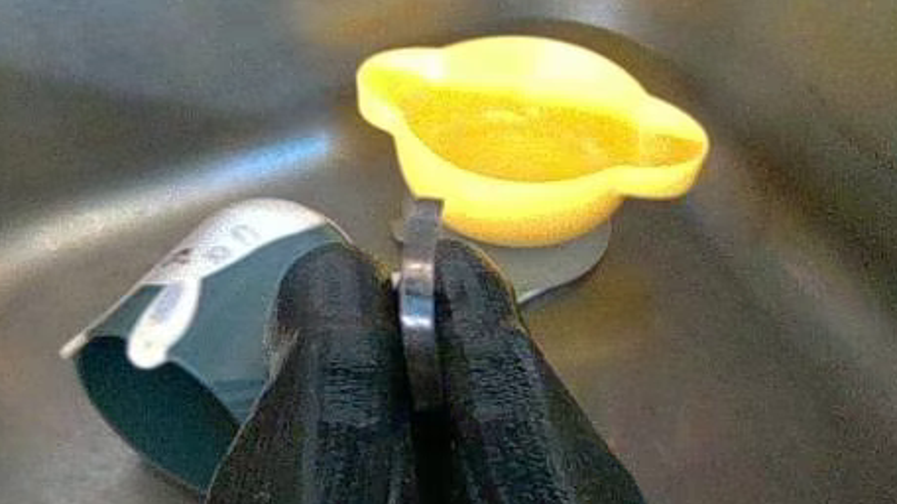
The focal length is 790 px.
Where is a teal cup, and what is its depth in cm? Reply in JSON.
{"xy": [187, 343], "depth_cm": 25.4}
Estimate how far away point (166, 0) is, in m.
0.318
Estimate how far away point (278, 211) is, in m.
0.305
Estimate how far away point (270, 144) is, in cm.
38.5
